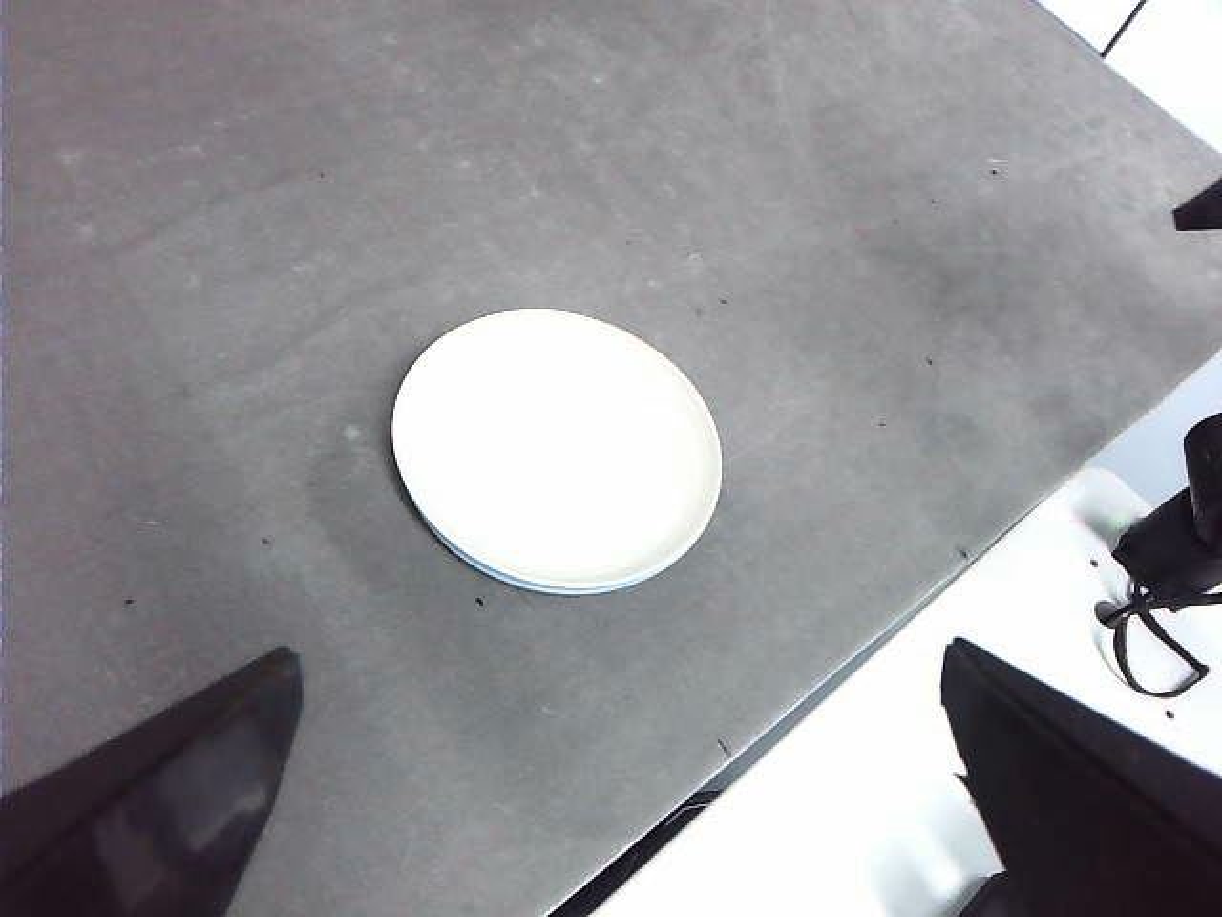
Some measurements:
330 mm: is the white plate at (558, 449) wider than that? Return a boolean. false
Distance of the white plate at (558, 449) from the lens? The camera is 0.543 m from the white plate at (558, 449).
